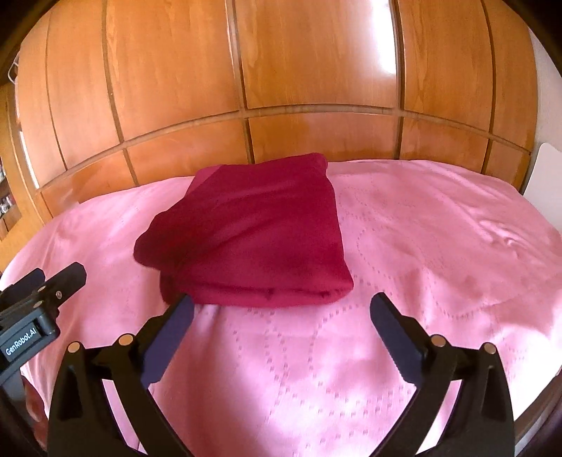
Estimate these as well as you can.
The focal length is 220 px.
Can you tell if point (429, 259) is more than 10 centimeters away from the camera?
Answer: yes
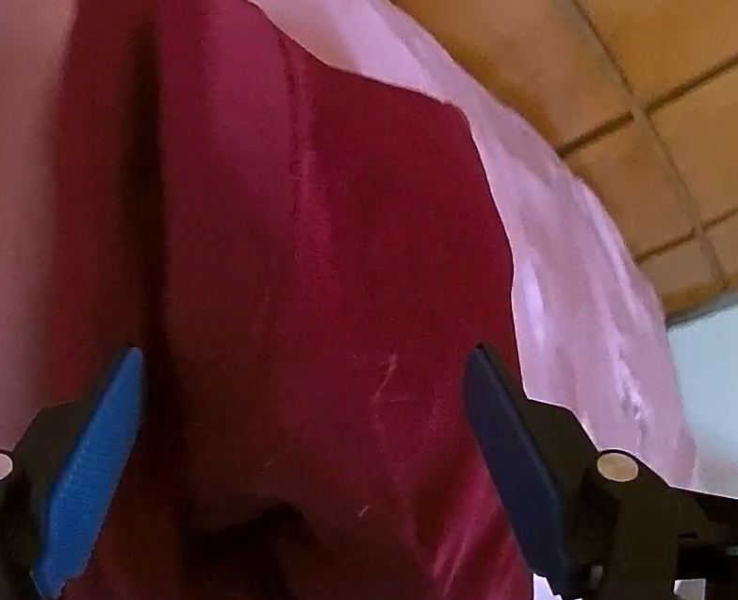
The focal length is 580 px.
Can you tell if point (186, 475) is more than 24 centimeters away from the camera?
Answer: no
